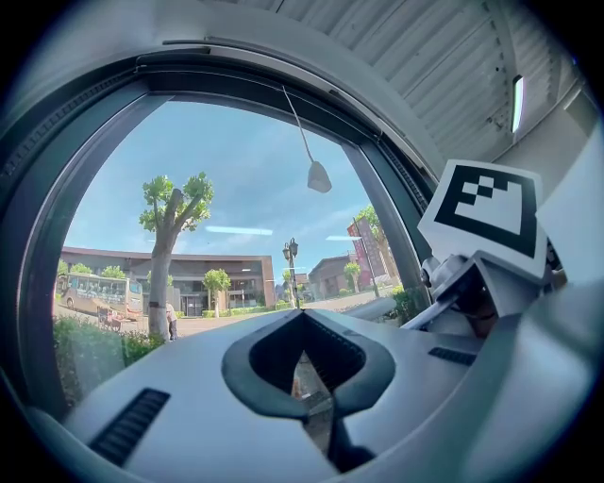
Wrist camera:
the surface at (x=411, y=251) distance from viewpoint - 353 mm.
the surface at (x=394, y=194) z-depth - 404 mm.
the surface at (x=377, y=338) depth (from camera) - 57 mm.
